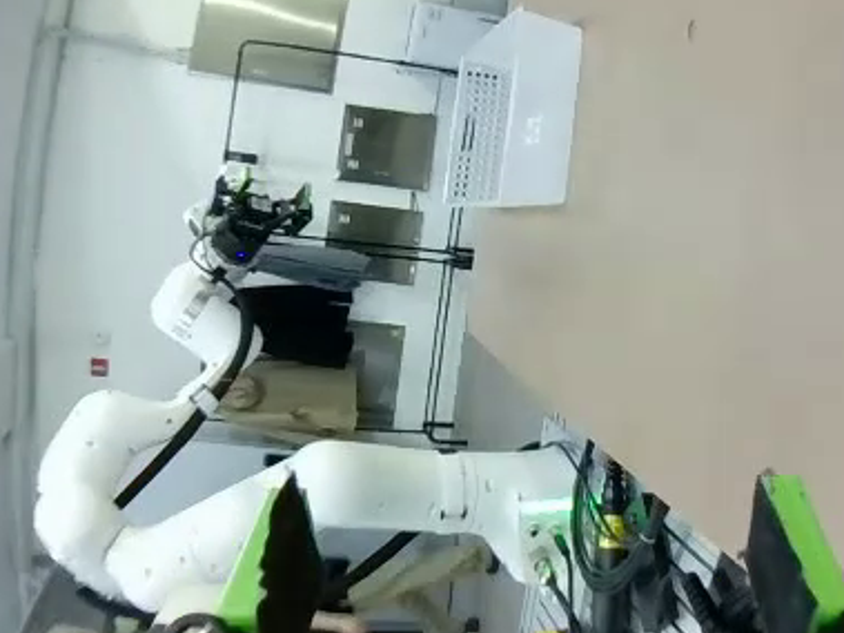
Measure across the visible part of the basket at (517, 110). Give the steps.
Physical size ≈ 19.9 cm
Edges: (503, 205), (525, 12)
Apparent size = √((525 − 503)² + (205 − 12)²) = 194 px
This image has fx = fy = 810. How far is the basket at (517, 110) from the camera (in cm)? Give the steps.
Depth = focal length × physical size ÷ apparent size = 810 × 19.9 ÷ 194 = 83.1 cm
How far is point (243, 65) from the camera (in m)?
3.858
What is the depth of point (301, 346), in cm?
387.8
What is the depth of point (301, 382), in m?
3.861
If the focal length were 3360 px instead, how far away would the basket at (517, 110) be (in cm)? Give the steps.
Depth = focal length × physical size ÷ apparent size = 3360 × 19.9 ÷ 194 = 344.7 cm
